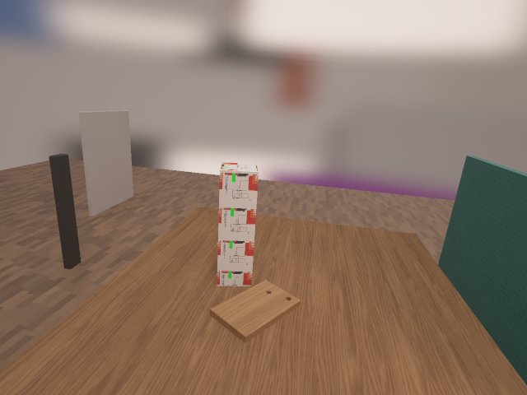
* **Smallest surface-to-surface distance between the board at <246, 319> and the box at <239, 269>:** 1.5 centimeters
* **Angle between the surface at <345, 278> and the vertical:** 90°
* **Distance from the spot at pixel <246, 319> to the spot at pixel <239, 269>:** 12.2 centimeters
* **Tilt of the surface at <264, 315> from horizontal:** 0°
